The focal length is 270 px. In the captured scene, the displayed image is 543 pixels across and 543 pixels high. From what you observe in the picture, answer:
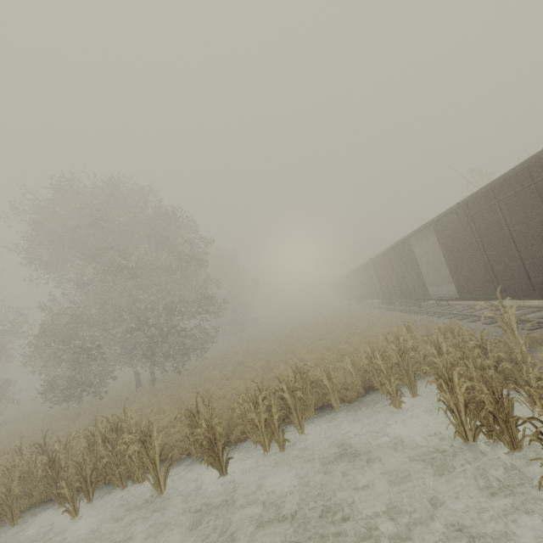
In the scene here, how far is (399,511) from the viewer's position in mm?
4812

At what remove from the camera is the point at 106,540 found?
20.2ft

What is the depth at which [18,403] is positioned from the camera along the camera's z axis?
84.5ft

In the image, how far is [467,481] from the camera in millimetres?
5012

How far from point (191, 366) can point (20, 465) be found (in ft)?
57.1

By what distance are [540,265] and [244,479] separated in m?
9.63

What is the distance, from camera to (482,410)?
5.36 m

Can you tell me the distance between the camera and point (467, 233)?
9883 mm

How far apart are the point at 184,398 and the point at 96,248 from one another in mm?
11653

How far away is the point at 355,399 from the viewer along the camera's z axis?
29.5 feet

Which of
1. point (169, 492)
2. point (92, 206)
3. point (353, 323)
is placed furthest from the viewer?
point (353, 323)

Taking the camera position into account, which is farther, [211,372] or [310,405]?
[211,372]

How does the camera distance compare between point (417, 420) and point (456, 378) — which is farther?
point (417, 420)

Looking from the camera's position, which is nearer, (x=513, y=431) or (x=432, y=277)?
(x=513, y=431)

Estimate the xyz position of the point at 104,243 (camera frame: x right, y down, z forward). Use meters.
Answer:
(-11.10, -1.84, 18.08)

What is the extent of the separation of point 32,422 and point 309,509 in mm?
25409

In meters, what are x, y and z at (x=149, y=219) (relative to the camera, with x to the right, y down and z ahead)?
(-9.49, -4.07, 21.16)

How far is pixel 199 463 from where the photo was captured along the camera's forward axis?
7352 mm

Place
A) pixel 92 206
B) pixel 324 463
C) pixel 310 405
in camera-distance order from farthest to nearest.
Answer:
1. pixel 92 206
2. pixel 310 405
3. pixel 324 463

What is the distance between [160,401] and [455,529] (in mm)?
15120

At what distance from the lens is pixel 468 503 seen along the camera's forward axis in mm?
4570

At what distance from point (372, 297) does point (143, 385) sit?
2210cm
